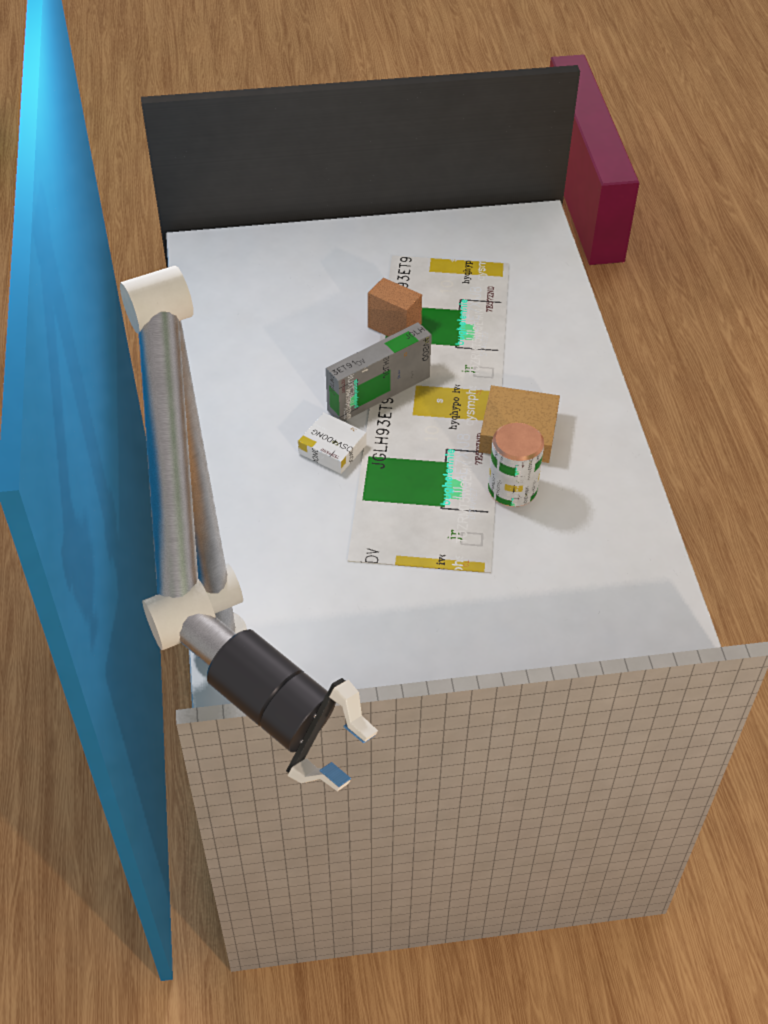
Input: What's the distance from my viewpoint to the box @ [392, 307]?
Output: 2.15 m
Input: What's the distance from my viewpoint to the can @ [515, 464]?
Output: 1.89 m
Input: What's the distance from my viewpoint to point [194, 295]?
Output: 2.27 m
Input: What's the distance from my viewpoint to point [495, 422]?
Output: 2.02 m
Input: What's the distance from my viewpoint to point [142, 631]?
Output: 2.28 m
